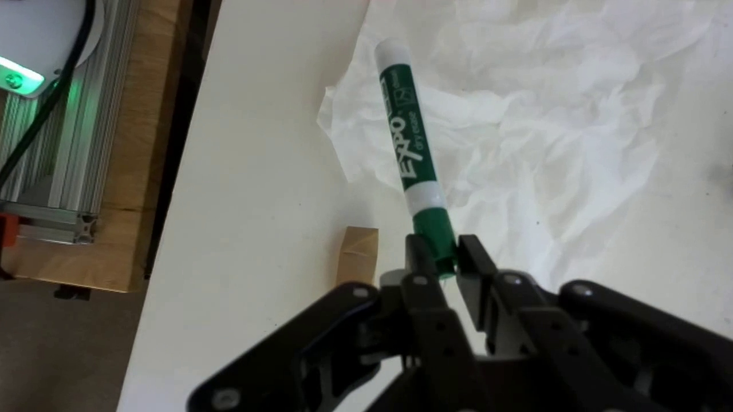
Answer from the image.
### I'm wondering whether the marker is less wide than 34mm.
Yes

